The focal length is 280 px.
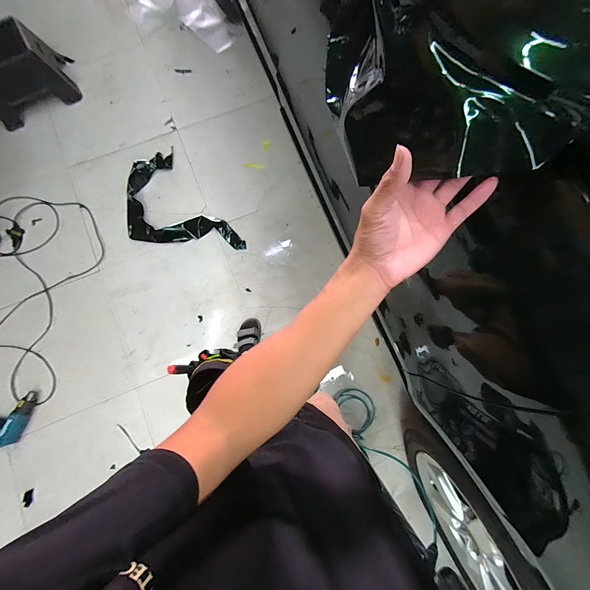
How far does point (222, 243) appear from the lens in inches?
54.71

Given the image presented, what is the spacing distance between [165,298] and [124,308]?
195 millimetres

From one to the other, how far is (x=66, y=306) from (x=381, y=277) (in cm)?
159.5

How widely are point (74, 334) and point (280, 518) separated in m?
1.482

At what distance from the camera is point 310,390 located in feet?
0.920

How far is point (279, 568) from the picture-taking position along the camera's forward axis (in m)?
0.216

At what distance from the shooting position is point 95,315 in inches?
52.37

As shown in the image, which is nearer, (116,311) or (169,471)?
(169,471)

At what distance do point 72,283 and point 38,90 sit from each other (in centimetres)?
107.0

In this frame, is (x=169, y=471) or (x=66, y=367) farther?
(x=66, y=367)

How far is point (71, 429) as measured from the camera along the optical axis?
119.9 centimetres

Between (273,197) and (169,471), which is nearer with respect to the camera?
(169,471)

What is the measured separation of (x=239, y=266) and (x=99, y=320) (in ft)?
2.342

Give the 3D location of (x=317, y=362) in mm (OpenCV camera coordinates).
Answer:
(22, 66, 272)

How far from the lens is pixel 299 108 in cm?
87.6

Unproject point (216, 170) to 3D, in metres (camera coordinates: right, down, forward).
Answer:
(-0.418, -0.664, 1.465)

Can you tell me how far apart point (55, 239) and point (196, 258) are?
2.307 ft

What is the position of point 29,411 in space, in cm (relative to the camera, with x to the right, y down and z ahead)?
(-114.6, 50.3, 119.1)

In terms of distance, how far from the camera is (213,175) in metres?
1.457

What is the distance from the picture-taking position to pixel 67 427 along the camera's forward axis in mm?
1201

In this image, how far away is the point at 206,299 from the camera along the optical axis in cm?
134.2

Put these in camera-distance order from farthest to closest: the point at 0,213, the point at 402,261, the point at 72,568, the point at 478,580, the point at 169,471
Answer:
the point at 0,213 → the point at 478,580 → the point at 402,261 → the point at 169,471 → the point at 72,568

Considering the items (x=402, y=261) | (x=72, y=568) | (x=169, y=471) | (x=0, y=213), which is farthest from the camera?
(x=0, y=213)
